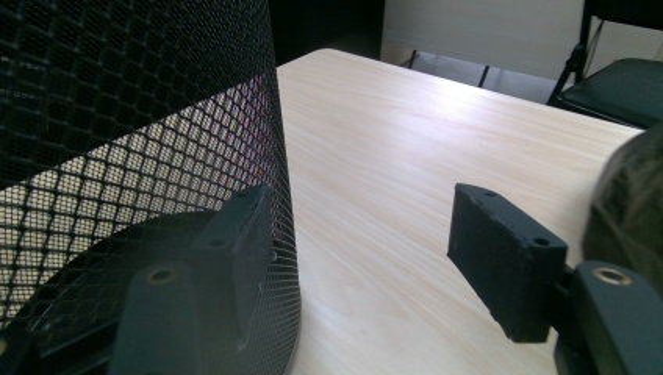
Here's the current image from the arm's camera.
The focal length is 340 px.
Q: How far would I have to move to get from the point at x=437, y=292 to the point at x=482, y=47 in a straight line in centimeters?
A: ~158.8 cm
Q: Which is nearer to the camera, would you say: the point at x=352, y=357 or the point at x=399, y=139?
A: The point at x=352, y=357
Q: What's the straight distance from the point at x=399, y=139 over to the point at x=321, y=42 in centimeters?
A: ~90.6 cm
Q: the depth at the point at x=488, y=163 in centimeters?
A: ~34.0 cm
